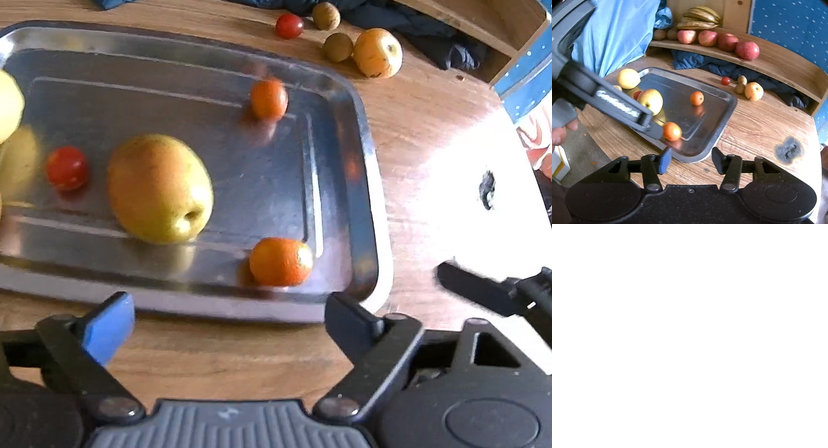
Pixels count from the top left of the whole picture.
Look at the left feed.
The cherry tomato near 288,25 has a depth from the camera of 295 mm.
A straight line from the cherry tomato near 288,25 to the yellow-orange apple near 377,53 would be 81 mm long.
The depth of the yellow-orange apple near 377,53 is 290 mm.
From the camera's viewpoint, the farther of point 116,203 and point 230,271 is point 230,271.
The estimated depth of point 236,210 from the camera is 222 mm.
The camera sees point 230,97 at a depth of 256 mm.
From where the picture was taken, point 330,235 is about 237 mm away.
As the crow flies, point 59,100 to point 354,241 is 218 mm.
